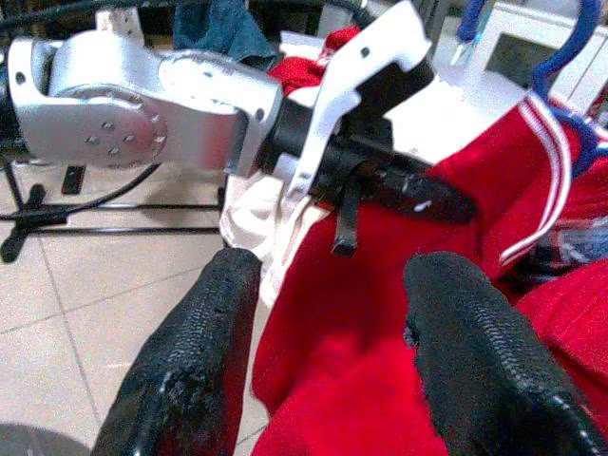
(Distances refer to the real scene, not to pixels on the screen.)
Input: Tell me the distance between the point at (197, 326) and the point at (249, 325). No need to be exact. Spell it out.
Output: two centimetres
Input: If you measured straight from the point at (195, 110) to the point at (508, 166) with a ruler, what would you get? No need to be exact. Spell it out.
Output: seventeen centimetres
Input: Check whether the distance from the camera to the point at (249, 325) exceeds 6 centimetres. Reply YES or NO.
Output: YES
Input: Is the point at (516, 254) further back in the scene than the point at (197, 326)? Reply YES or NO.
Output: YES
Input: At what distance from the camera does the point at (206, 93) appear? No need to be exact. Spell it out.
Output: twenty centimetres
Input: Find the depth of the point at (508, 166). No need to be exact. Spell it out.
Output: twenty-one centimetres
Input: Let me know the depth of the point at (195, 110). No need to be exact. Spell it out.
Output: twenty centimetres
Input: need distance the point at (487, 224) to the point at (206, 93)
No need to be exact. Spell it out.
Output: eighteen centimetres
